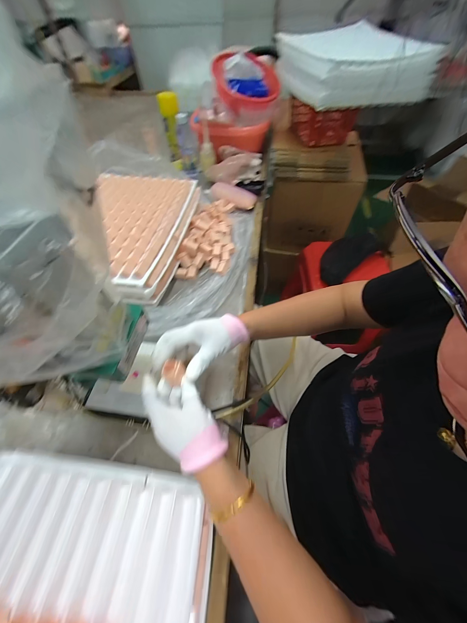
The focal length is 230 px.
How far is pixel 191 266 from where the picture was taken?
57.7 cm

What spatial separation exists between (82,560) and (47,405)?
0.617 ft

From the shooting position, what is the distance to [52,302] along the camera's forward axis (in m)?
0.185

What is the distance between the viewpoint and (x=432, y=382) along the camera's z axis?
22.0 centimetres

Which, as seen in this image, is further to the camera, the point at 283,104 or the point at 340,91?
the point at 283,104

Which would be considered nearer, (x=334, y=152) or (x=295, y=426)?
(x=295, y=426)

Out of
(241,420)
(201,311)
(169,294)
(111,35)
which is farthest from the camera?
(111,35)

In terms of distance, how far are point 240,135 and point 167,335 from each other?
740 millimetres

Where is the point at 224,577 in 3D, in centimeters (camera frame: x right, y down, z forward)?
(-1.1, 32.1, 27.7)

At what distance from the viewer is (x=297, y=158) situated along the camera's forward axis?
2.527 ft

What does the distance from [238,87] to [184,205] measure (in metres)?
0.463

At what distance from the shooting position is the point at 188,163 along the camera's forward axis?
0.861m

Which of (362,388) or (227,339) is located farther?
(227,339)

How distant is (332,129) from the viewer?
77.1 centimetres

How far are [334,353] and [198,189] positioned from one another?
58.6 centimetres

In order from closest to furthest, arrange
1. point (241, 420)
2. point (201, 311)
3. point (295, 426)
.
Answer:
point (241, 420) < point (295, 426) < point (201, 311)

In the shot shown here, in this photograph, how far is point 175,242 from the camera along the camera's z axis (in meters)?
0.549

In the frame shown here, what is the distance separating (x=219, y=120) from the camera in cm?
75.7

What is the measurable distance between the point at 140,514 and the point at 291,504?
0.785ft

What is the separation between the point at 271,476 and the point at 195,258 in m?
0.496

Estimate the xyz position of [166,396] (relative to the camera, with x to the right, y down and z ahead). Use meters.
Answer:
(-0.093, 0.118, 0.316)

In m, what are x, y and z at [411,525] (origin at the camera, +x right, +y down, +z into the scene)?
(0.148, 0.178, 0.191)

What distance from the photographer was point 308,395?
45.6 centimetres
